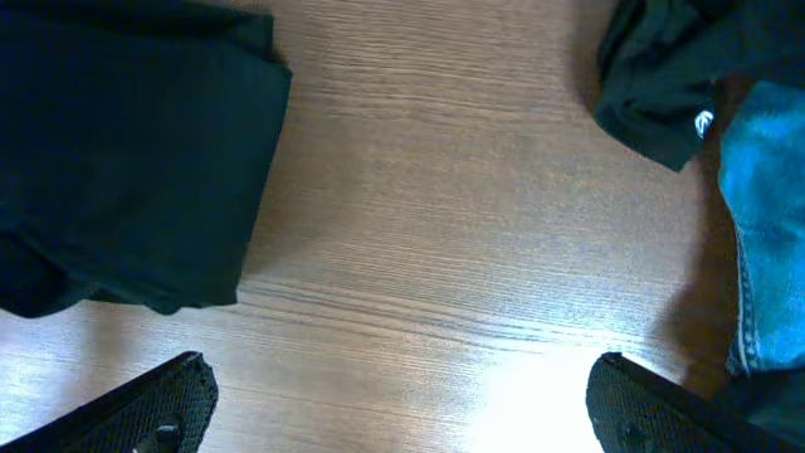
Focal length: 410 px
The black garment at (144, 83) within 750 millimetres of the fingers' ends? Reply YES or NO.

YES

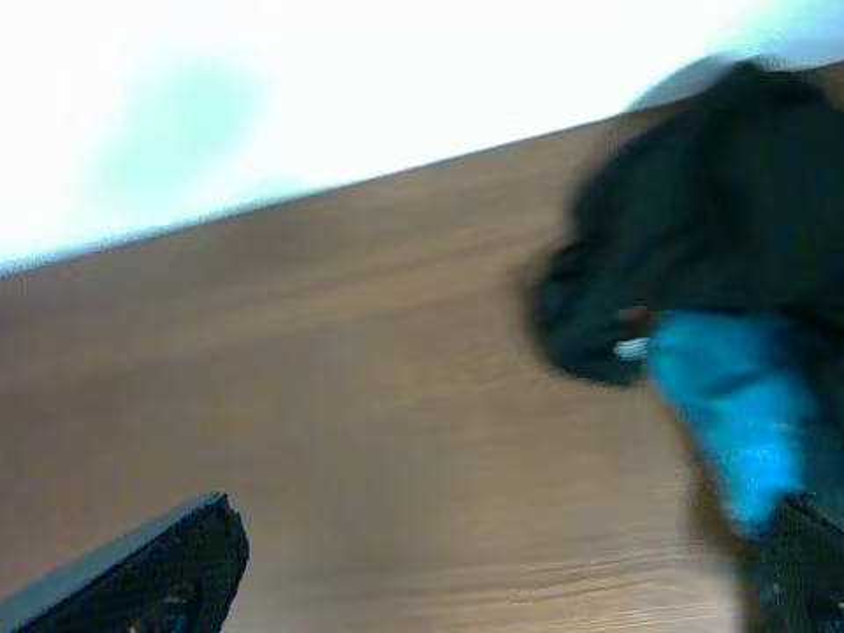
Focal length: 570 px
The dark fabric at (742, 203) within 650 millimetres of the fingers' ends? Reply YES or NO.

YES

